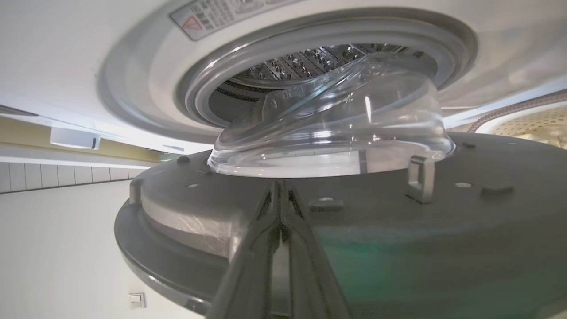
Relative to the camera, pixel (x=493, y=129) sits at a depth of 376 mm.
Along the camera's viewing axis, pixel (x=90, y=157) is 359 mm out.
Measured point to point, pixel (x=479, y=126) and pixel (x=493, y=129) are 22 mm apart.
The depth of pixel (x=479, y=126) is 389 mm.
